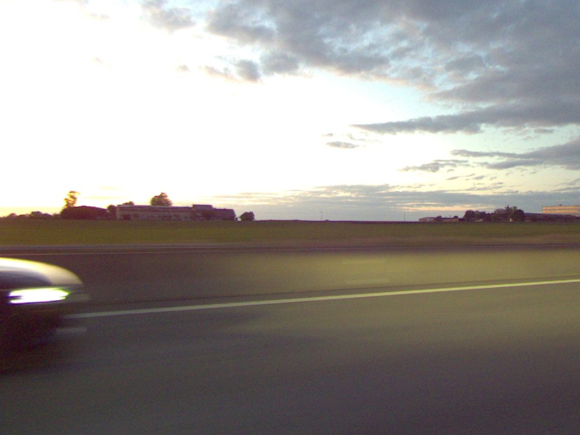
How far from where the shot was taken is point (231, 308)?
8290mm

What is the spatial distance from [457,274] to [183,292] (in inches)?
246

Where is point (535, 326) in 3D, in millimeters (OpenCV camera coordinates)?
(3443, 1469, 6784)

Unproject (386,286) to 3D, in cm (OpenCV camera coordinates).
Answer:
(204, 141, 1060)

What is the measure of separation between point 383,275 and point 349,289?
968 mm

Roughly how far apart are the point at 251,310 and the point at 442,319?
2.96 m

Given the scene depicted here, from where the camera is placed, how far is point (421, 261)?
1133 cm

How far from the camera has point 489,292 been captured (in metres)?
10.0

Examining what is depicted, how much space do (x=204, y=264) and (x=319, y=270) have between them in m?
2.32

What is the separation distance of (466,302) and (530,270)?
15.9ft

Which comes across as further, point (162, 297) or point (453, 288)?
point (453, 288)

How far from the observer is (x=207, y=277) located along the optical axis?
31.2 feet

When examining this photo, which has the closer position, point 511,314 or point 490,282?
point 511,314

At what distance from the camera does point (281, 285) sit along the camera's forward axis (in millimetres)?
9928

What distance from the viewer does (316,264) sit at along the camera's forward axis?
10349 mm

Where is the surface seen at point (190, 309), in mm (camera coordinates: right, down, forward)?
(-1533, 1377, 8197)

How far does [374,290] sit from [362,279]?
1.28 feet

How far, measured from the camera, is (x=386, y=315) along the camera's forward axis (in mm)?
7669

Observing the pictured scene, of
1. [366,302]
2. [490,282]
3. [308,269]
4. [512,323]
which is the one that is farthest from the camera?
[490,282]

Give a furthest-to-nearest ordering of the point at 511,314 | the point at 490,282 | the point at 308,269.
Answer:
the point at 490,282, the point at 308,269, the point at 511,314

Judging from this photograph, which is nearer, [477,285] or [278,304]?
[278,304]

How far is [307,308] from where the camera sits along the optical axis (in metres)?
8.35

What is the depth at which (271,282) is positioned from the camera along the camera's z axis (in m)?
9.86
